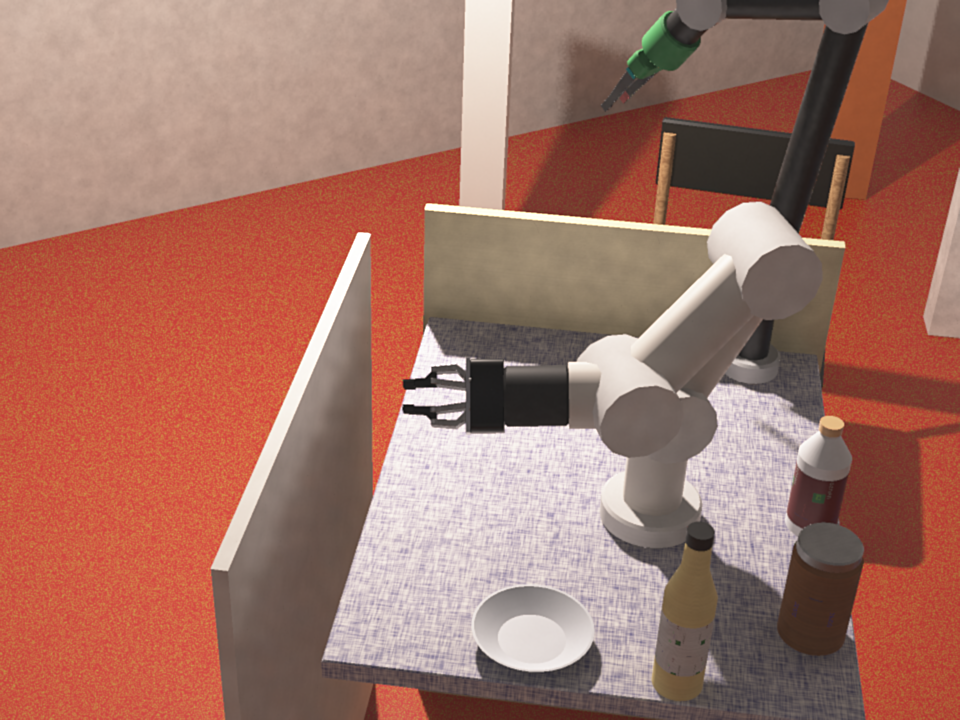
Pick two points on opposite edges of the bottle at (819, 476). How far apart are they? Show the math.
Physical size ≈ 6.7 cm
Edge pixels: (794, 471), (846, 482)
Size in pixels = √((846 - 794)² + (482 - 471)²) = 53 px
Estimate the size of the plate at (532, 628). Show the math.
Physical size ≈ 14.5 cm
Edge pixels: (472, 628), (593, 628)
Size in pixels = 593 - 472 = 121 px
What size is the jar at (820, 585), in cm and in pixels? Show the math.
Physical size ≈ 16.2 cm
Edge pixels: (804, 653), (835, 524)
Size in pixels = √((835 - 804)² + (653 - 524)²) = 133 px
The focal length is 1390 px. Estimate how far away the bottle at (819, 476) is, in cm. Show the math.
Depth = focal length × physical size / size in pixels = 1390 × 6.7 / 53 = 175.7 cm
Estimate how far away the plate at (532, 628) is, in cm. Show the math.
Depth = focal length × physical size / size in pixels = 1390 × 14.5 / 121 = 166.6 cm
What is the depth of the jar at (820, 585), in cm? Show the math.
Depth = focal length × physical size / size in pixels = 1390 × 16.2 / 133 = 169.3 cm
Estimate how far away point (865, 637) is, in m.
2.944
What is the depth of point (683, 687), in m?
1.590
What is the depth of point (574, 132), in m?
5.094
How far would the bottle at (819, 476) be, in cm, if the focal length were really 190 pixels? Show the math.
Depth = focal length × physical size / size in pixels = 190 × 6.7 / 53 = 24.0 cm
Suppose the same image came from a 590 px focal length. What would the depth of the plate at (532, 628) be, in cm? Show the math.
Depth = focal length × physical size / size in pixels = 590 × 14.5 / 121 = 70.7 cm
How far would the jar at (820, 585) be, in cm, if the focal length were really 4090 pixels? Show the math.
Depth = focal length × physical size / size in pixels = 4090 × 16.2 / 133 = 498.2 cm
